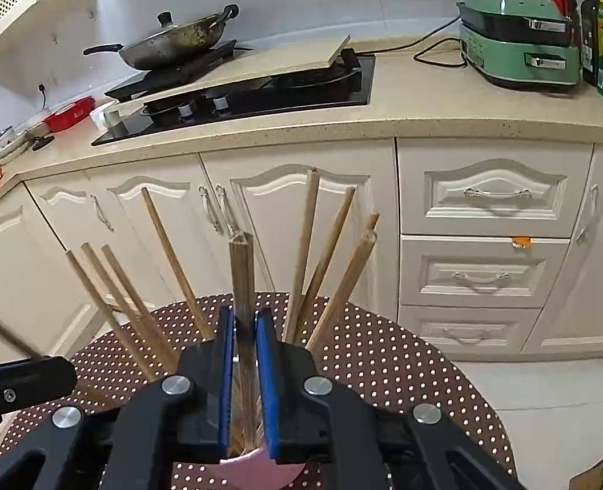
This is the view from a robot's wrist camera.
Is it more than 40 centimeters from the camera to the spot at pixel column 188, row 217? Yes.
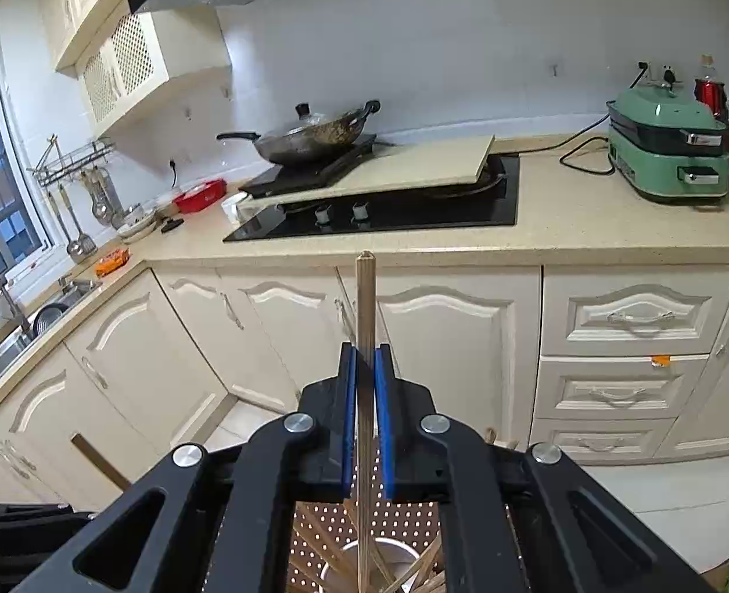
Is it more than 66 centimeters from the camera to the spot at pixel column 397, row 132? Yes.
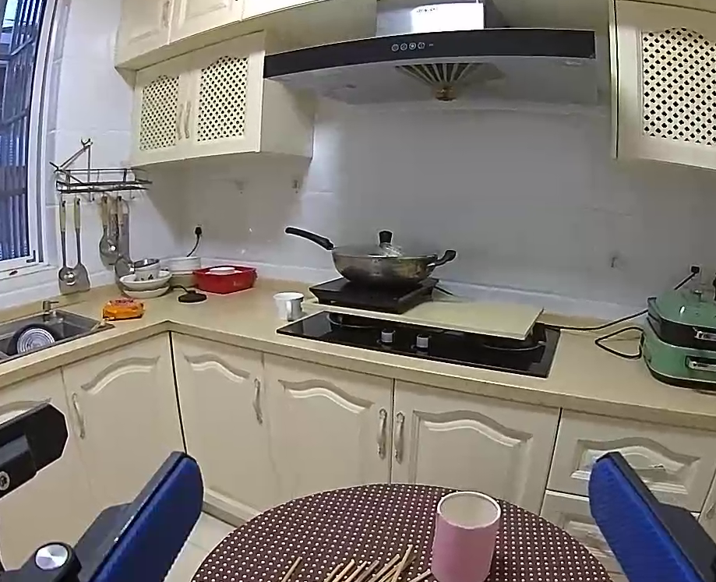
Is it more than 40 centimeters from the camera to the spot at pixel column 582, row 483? Yes.
